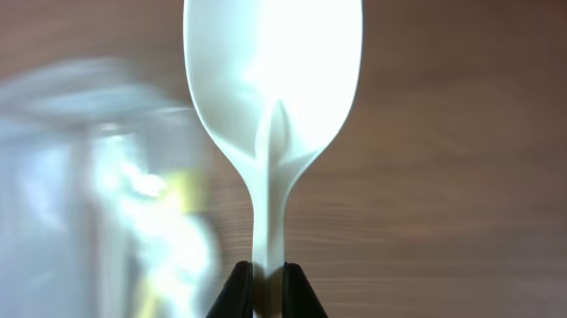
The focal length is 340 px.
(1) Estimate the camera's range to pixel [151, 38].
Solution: Roughly 12.0 in
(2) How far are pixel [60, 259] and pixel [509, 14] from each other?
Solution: Roughly 16.8 in
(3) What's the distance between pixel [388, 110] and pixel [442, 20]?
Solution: Roughly 2.8 in
